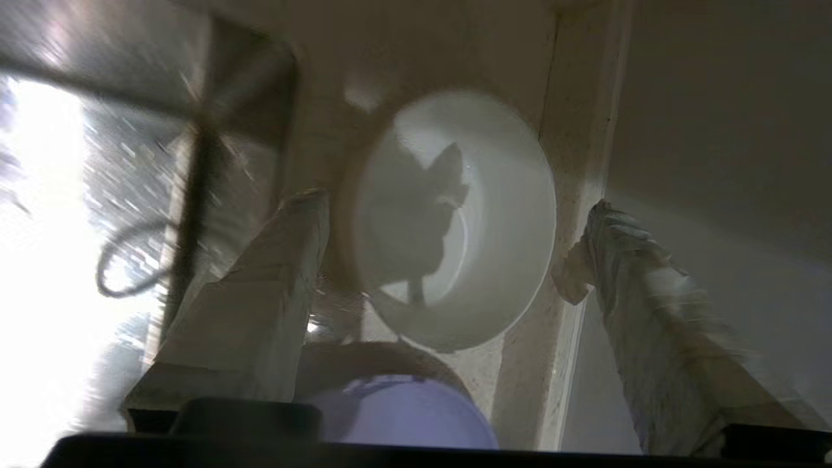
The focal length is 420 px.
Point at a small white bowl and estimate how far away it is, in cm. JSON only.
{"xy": [468, 221], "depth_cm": 25.8}
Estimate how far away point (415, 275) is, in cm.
24.5
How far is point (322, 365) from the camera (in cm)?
23.2
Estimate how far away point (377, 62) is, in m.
0.23
